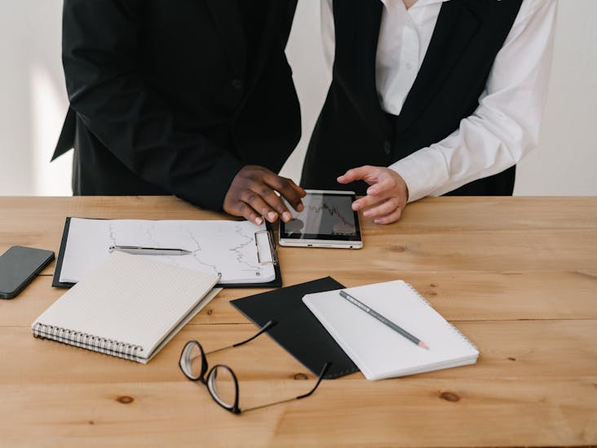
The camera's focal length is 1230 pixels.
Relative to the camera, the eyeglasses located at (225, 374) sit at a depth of 1.46 m.
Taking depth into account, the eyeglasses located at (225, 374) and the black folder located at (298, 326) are 0.14 m apart.
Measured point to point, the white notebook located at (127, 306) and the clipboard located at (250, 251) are 0.24 m apart.
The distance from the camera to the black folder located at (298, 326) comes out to 1.55 m.
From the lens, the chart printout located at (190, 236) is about 1.78 m away.
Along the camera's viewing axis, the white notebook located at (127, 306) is 1.56 m out.
